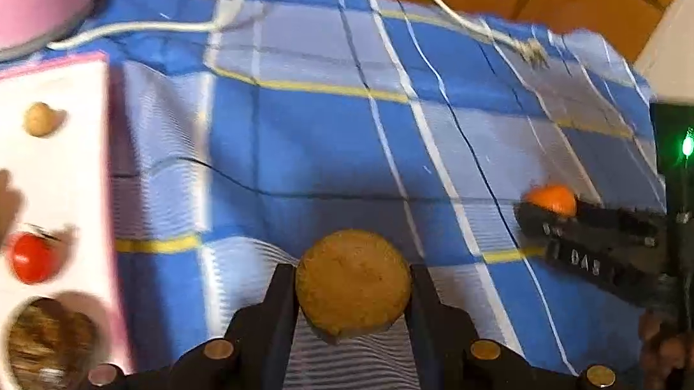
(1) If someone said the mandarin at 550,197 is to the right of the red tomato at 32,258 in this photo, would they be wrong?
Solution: no
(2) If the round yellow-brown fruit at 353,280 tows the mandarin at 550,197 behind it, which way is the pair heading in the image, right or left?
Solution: left
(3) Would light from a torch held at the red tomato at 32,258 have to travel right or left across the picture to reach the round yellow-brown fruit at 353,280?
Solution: right
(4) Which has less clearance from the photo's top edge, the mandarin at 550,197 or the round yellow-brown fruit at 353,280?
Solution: the mandarin
